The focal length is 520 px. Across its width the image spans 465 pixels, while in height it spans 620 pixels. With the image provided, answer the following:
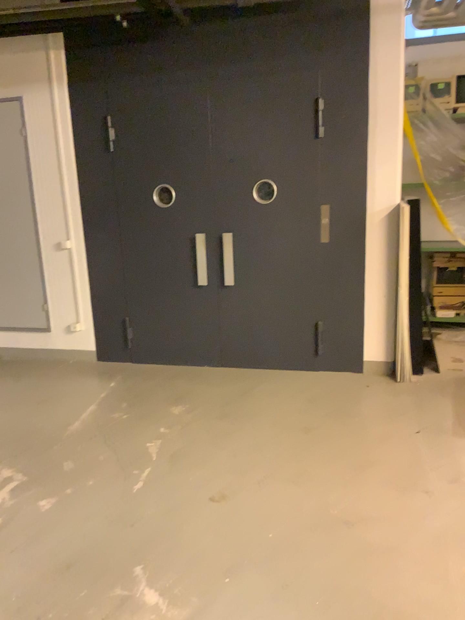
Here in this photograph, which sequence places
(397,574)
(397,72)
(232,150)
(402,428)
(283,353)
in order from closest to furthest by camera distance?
(397,574) < (402,428) < (397,72) < (232,150) < (283,353)

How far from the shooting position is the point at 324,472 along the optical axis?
2879mm

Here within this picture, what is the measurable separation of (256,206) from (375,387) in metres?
1.76

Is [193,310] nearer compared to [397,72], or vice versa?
[397,72]

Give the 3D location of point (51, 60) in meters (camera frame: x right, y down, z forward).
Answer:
(-1.56, -2.09, 4.44)

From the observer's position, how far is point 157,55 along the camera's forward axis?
4219mm

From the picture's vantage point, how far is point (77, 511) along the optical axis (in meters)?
2.60

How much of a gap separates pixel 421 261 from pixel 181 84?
95.5 inches

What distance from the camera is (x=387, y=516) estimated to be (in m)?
2.46

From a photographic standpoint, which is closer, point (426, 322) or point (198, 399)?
point (198, 399)

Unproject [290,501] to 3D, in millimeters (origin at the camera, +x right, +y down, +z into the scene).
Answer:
(300, 1007, 2619)

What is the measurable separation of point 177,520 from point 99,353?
2.64m

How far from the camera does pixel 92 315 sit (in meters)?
4.84

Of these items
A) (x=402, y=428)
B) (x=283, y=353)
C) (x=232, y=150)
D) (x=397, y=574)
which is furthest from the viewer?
(x=283, y=353)

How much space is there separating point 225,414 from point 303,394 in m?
0.68

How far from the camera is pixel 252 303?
448 cm

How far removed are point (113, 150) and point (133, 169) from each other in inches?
9.4

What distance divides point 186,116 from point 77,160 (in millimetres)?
1070

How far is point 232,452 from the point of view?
10.3 ft

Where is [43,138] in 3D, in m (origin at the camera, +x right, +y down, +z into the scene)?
(-1.67, -1.47, 4.59)

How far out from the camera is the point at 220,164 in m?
4.28

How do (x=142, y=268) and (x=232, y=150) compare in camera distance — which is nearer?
(x=232, y=150)

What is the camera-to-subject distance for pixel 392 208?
13.3 ft
